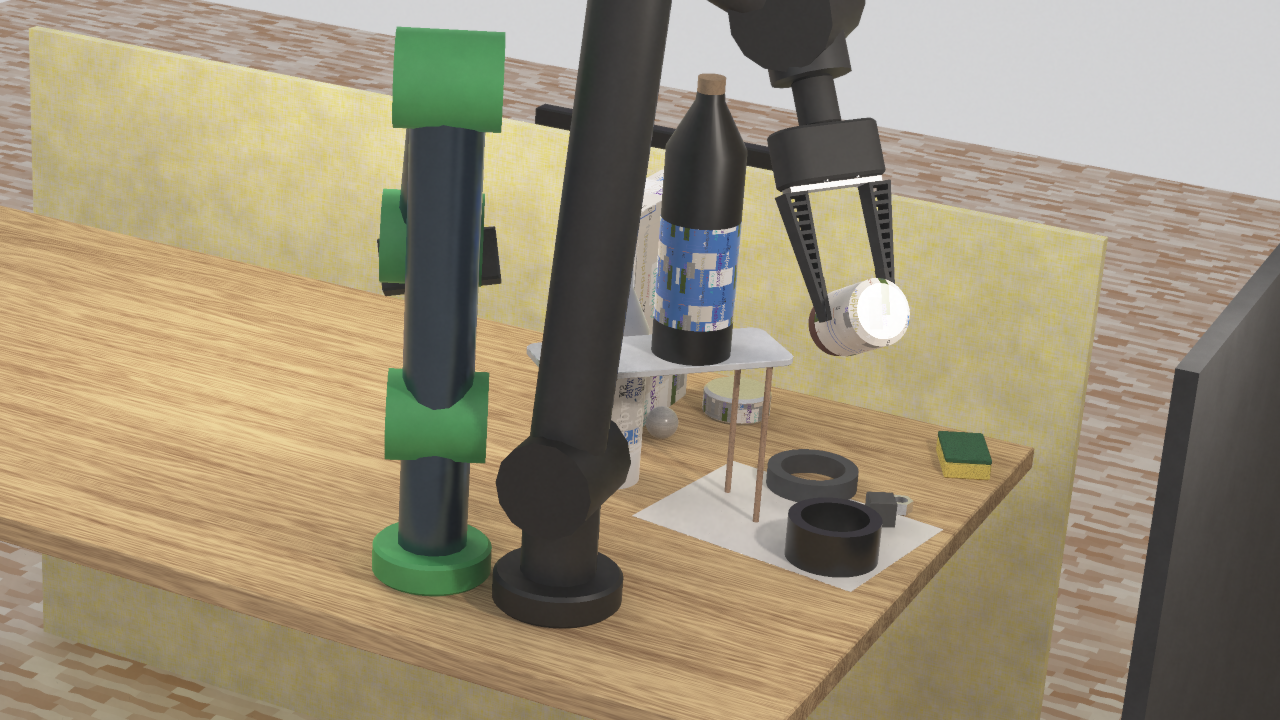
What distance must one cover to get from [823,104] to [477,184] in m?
0.34

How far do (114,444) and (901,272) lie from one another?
1049 mm

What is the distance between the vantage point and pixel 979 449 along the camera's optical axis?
2926 millimetres

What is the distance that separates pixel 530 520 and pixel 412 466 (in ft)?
0.48

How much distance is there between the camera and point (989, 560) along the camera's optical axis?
3277 mm

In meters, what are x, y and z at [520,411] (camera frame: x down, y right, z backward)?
(0.064, -0.148, -3.014)

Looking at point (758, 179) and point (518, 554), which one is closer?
point (518, 554)

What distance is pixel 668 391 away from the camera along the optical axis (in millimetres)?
3044

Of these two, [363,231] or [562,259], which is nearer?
[562,259]

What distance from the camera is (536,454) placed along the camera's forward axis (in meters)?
2.42

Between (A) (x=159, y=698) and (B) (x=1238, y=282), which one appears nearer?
(A) (x=159, y=698)

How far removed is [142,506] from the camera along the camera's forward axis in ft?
8.81

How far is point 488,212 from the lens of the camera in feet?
11.36

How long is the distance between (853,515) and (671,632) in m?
0.31

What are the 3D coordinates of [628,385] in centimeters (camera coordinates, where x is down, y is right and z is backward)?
(2.9, -1.3, -276.7)

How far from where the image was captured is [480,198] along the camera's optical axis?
2.38 m

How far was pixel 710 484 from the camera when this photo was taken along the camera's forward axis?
9.321 ft
